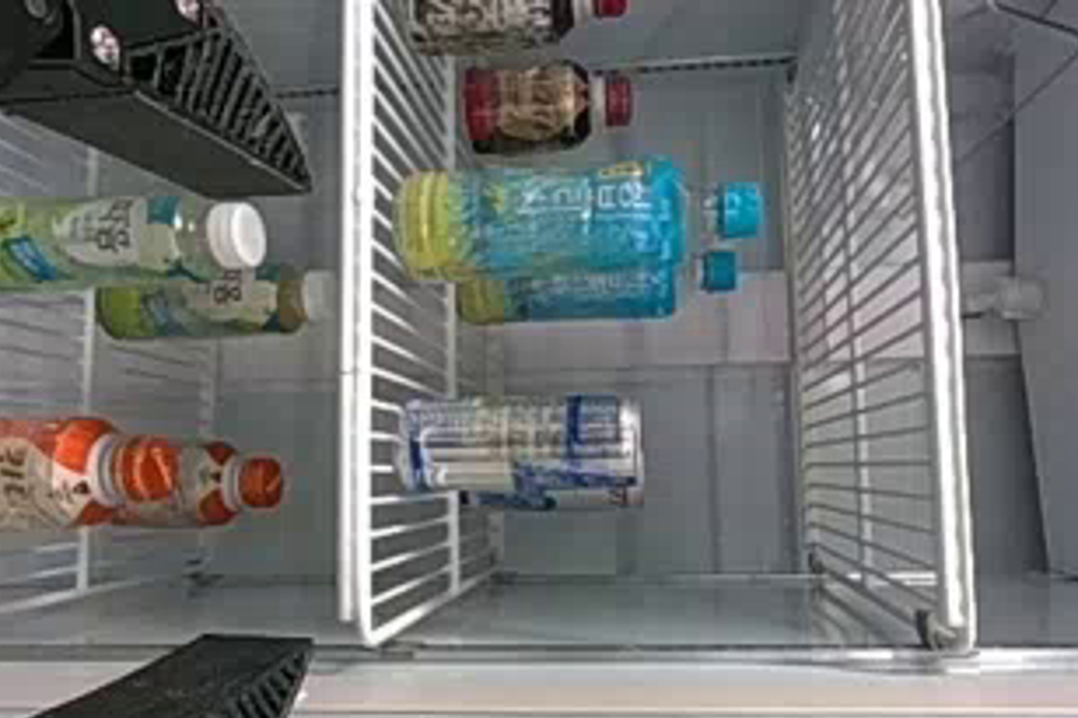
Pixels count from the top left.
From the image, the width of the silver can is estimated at 6.2 centimeters.
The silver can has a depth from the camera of 41.4 centimeters.
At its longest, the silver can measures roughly 13.7 centimeters.
